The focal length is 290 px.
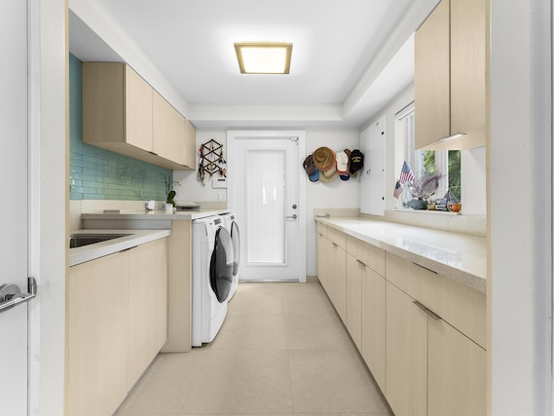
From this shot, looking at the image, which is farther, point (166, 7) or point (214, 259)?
point (214, 259)

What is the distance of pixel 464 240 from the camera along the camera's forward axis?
1.59 m

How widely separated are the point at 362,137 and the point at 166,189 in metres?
2.63

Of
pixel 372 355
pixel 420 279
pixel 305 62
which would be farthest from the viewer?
pixel 305 62

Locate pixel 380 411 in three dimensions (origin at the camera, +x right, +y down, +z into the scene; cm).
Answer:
(52, 103, 147)

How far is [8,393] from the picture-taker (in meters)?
0.64

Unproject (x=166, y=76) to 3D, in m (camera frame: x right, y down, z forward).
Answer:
(-1.05, -1.26, 2.75)

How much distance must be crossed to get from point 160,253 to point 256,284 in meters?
2.05

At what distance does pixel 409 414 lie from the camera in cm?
116

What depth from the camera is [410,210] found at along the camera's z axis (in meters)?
2.57

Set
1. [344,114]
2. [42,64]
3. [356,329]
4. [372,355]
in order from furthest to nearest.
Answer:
[344,114], [356,329], [372,355], [42,64]

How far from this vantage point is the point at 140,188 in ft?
9.88

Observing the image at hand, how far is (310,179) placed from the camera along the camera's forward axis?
12.7 feet

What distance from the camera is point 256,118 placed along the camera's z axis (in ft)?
11.5

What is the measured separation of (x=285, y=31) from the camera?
206 centimetres

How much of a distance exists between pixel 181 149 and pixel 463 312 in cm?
307

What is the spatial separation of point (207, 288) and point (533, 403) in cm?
189

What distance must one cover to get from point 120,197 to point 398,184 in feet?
8.61

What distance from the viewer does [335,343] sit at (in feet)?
7.11

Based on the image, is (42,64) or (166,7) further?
(166,7)

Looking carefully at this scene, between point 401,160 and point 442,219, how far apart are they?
99 centimetres

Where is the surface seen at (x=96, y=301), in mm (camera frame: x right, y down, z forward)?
(-752, 390, 1192)

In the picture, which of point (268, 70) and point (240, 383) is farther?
point (268, 70)
